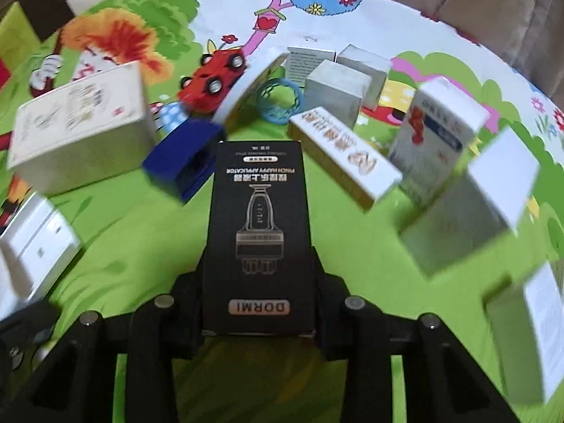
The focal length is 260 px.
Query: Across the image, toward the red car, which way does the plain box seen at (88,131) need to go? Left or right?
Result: Right.
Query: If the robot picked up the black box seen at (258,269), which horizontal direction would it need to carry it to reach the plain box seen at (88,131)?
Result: Left.
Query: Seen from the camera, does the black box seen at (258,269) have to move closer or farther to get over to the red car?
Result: Farther.
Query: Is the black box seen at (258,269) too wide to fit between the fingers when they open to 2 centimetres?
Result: Yes.
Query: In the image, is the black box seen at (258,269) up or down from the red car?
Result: Down.
